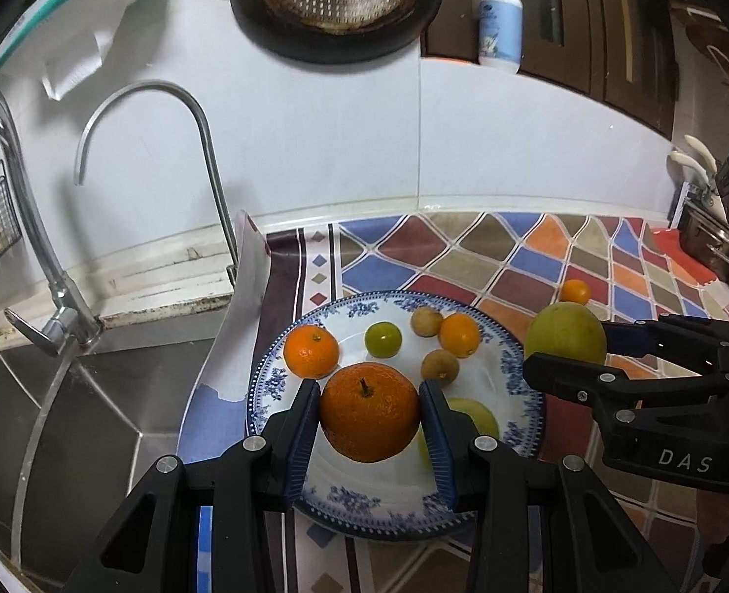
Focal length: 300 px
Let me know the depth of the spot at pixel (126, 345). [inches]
11.5 inches.
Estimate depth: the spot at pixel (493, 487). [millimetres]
Roughly 55 millimetres from the viewpoint.
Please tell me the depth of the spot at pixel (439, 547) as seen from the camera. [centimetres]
12.4 centimetres.
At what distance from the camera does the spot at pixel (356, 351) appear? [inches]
Estimated at 9.8 inches.
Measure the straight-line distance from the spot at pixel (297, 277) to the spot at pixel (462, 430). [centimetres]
Around 29.2 centimetres, point to point.
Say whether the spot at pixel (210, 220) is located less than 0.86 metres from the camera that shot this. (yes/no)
yes
